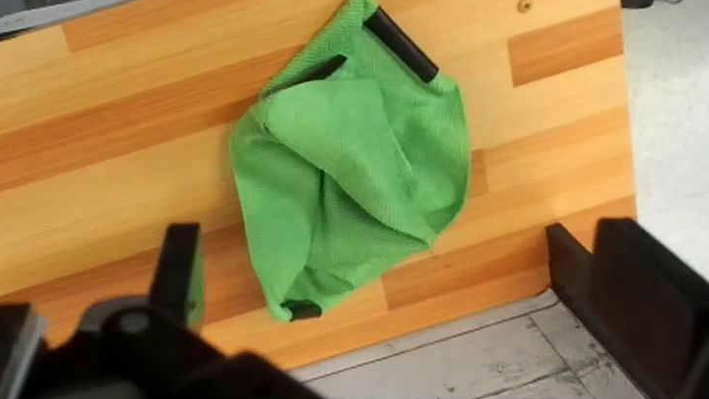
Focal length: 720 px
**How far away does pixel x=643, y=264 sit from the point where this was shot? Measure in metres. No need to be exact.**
around 0.15 metres

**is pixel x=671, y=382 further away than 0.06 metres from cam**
yes

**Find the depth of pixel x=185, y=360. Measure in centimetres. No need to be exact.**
around 10 centimetres

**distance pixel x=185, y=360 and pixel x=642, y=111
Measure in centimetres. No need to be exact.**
around 114 centimetres

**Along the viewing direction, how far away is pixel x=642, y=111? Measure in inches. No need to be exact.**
around 44 inches

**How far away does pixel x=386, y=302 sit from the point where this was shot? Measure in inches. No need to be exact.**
around 18 inches

